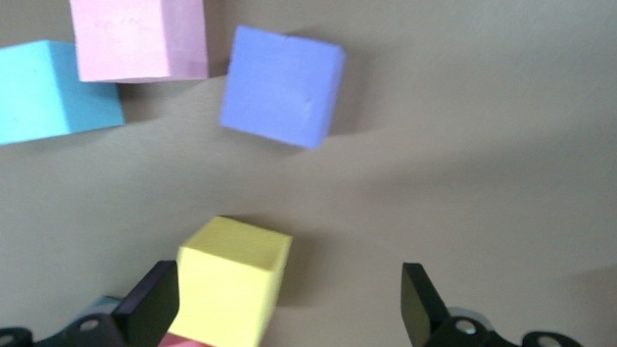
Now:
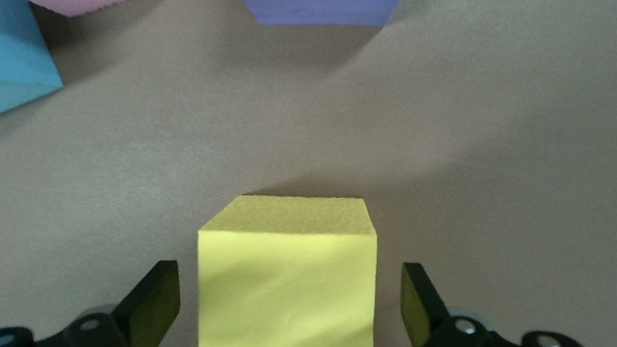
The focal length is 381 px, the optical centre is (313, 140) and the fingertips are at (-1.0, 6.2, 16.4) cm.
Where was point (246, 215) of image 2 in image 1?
[213, 237]
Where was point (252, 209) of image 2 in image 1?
[218, 232]
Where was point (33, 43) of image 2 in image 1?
[111, 98]
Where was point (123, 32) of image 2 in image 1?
[167, 100]
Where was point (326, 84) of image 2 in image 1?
[282, 163]
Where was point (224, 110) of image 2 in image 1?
[218, 162]
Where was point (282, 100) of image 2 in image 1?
[254, 166]
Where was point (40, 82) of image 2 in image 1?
[110, 123]
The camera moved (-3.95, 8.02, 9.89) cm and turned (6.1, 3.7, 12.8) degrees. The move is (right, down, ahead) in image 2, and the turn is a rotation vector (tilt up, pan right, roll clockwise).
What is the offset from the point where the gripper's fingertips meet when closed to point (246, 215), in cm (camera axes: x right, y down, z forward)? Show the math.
Same point in image 1: (213, 237)
Lens distortion: small
Corrected for the turn = (213, 237) rotated by (-6.1, -3.7, -12.8) degrees = (212, 307)
Disparity in y = 307 - 215 = 92 px
Pixels from centre = 307 - 140 = 167 px
Depth = (focal length * move down - pixels from centre * move ahead) / disparity = (381 * 8.02 - 167 * 9.89) / 92 = (3055.62 - 1651.63) / 92 = 1403.99 / 92 = 15.3 cm
Right of the camera = (x - centre x) * depth / focal length = (246 - 313) * 15.3 / 381 = -2.7 cm
Down from the camera = (y - centre y) * depth / focal length = (215 - 140) * 15.3 / 381 = 3.0 cm
Offset = (right, down, depth) - fingertips = (-2.7, 3.0, 15.3) - (-1.0, 6.2, 16.4) = (-1.7, -3.2, -1.1) cm
Is that point where the fingertips would close? no
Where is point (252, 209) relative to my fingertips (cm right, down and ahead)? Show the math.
Same point in image 1: (218, 232)
Lens distortion: small
Corrected for the turn = (218, 232) rotated by (-6.1, -3.7, -12.8) degrees = (217, 301)
Disparity in y = 301 - 209 = 92 px
Pixels from centre = 301 - 140 = 161 px
Depth = (focal length * move down - pixels from centre * move ahead) / disparity = (381 * 8.02 - 161 * 9.89) / 92 = (3055.62 - 1592.29) / 92 = 1463.33 / 92 = 15.9 cm
Right of the camera = (x - centre x) * depth / focal length = (252 - 313) * 15.9 / 381 = -2.5 cm
Down from the camera = (y - centre y) * depth / focal length = (209 - 140) * 15.9 / 381 = 2.9 cm
Offset = (right, down, depth) - fingertips = (-2.5, 2.9, 15.9) - (-1.0, 6.2, 16.4) = (-1.5, -3.3, -0.5) cm
Is that point where the fingertips would close? no
